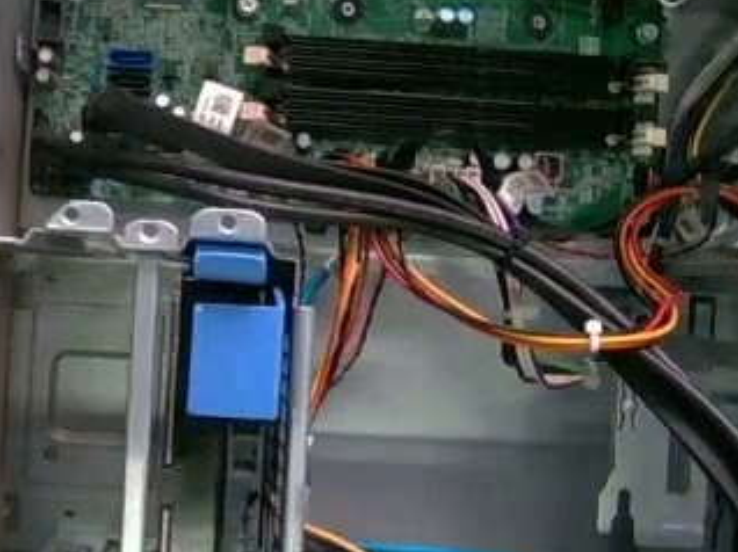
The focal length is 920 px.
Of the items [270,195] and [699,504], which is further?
[699,504]

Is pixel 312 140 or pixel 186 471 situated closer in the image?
pixel 186 471

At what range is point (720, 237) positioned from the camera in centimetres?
34.9

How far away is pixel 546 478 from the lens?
38.7cm

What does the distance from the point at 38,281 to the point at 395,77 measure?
0.526ft

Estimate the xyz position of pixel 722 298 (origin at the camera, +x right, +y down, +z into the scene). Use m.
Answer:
(0.118, 0.007, 0.329)

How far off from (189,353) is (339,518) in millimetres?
182

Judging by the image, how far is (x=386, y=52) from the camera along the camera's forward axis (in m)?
0.35

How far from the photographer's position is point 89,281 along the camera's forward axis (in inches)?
13.88

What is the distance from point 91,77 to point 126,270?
76 mm

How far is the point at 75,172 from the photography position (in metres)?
0.32

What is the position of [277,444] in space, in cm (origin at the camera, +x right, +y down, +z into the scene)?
(-2.2, 4.0, 22.0)

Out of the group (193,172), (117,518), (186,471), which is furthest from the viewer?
(117,518)

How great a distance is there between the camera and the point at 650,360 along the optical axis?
0.28 meters

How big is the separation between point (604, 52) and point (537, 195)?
0.06 metres

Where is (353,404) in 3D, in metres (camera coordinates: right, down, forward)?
(-0.007, 0.052, 0.373)

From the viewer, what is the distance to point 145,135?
0.28 m

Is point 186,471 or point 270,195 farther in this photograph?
point 270,195

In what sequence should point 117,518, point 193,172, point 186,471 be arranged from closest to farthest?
point 186,471 → point 193,172 → point 117,518

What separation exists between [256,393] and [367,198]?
9.7 cm

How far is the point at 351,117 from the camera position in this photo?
348 millimetres

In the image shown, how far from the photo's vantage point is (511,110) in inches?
14.16

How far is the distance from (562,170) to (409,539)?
0.16m
